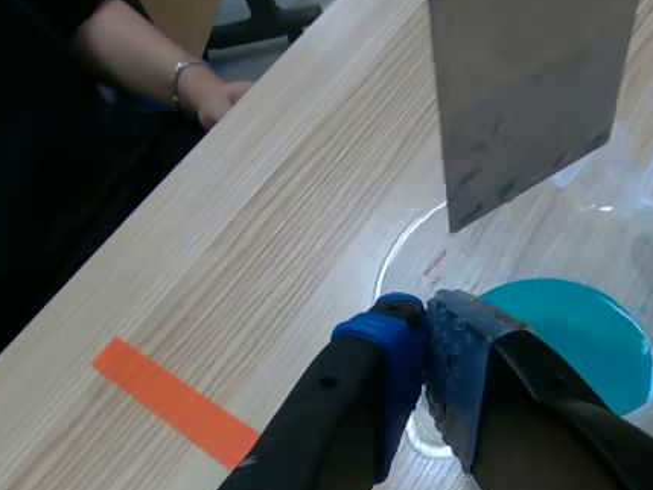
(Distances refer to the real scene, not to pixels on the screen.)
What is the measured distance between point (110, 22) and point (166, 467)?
1.865 ft

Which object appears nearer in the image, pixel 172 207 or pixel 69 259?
pixel 172 207

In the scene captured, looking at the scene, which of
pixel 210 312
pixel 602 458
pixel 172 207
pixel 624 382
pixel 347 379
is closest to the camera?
pixel 602 458

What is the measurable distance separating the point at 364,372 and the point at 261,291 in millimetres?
229

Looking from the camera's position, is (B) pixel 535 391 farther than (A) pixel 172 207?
No

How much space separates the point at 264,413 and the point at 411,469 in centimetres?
7.5

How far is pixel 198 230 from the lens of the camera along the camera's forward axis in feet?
1.19

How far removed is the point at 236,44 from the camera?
1.70m

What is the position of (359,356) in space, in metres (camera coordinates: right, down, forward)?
(0.006, 0.019, 0.098)

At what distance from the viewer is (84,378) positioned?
0.32 m

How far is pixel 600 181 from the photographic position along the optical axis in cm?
19.0

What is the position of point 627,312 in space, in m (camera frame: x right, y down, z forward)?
(0.108, 0.024, 0.205)

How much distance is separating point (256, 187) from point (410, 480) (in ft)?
0.67

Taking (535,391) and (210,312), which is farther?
(210,312)

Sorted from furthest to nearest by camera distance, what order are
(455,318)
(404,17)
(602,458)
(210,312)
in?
(404,17) → (210,312) → (455,318) → (602,458)

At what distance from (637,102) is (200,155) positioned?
0.27 meters

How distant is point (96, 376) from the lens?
1.048 ft

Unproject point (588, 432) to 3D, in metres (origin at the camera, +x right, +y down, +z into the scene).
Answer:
(0.033, 0.024, 0.071)

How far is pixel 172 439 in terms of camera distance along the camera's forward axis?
0.918 feet

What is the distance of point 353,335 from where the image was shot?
107 millimetres

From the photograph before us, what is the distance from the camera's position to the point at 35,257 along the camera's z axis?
511 millimetres

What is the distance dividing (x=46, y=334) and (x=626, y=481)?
34.9 centimetres

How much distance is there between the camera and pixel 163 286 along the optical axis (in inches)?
13.53
